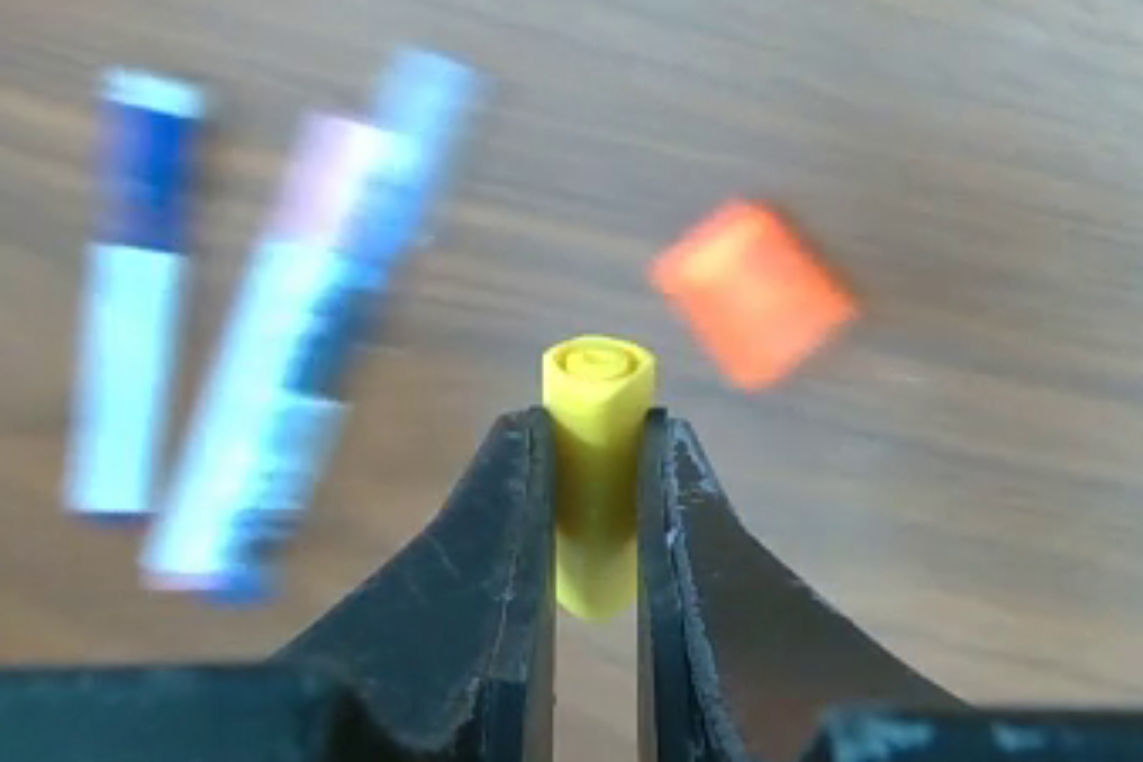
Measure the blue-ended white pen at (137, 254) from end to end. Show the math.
Physical span: about 10.9 cm
Edges: (113, 513), (155, 77)
Apparent span = sqrt((155 - 113)^2 + (513 - 77)^2) = 438 px
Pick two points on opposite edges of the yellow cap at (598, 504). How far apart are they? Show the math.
Physical span: about 3.2 cm
Edges: (598, 338), (598, 618)
Apparent span = 618 - 338 = 280 px
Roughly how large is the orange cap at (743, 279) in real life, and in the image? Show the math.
Physical span: about 3.4 cm
Edges: (699, 223), (804, 355)
Apparent span = sqrt((804 - 699)^2 + (355 - 223)^2) = 169 px
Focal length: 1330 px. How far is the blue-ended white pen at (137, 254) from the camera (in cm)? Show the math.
Depth = focal length * physical span / apparent span = 1330 * 10.9 / 438 = 33.1 cm
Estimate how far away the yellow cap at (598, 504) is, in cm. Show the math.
Depth = focal length * physical span / apparent span = 1330 * 3.2 / 280 = 15.2 cm
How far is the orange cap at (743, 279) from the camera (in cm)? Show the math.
Depth = focal length * physical span / apparent span = 1330 * 3.4 / 169 = 26.8 cm
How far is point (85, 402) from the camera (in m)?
0.34
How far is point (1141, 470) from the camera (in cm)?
26.5
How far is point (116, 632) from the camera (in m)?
0.34
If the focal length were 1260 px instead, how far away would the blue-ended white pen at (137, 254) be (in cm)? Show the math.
Depth = focal length * physical span / apparent span = 1260 * 10.9 / 438 = 31.4 cm
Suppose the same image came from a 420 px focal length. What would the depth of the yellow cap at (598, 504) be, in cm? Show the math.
Depth = focal length * physical span / apparent span = 420 * 3.2 / 280 = 4.8 cm
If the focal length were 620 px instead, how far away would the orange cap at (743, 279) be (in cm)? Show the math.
Depth = focal length * physical span / apparent span = 620 * 3.4 / 169 = 12.5 cm
